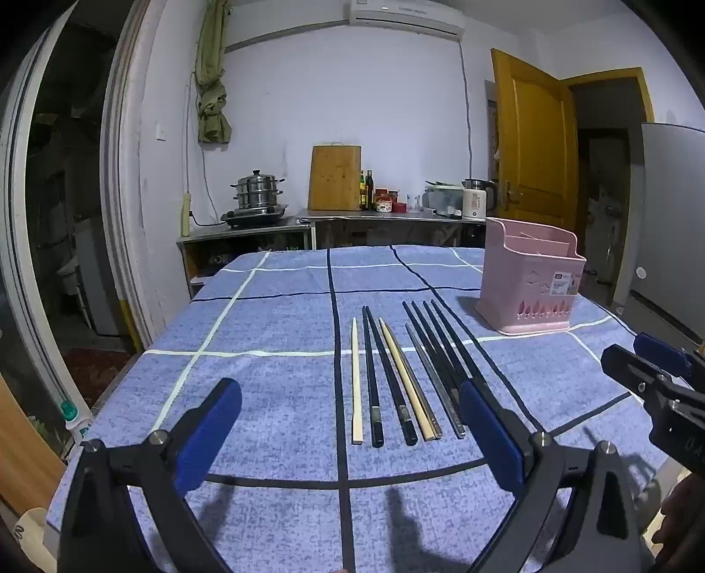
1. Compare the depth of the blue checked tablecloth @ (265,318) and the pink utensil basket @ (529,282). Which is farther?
The blue checked tablecloth
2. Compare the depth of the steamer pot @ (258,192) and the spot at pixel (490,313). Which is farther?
The steamer pot @ (258,192)
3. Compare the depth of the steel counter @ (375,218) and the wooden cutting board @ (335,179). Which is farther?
The wooden cutting board
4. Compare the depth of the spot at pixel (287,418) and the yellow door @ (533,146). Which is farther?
The yellow door @ (533,146)
